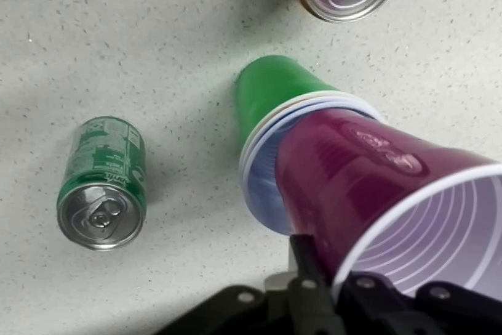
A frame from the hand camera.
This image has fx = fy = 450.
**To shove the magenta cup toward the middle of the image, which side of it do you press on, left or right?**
right

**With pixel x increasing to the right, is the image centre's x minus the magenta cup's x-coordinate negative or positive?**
negative

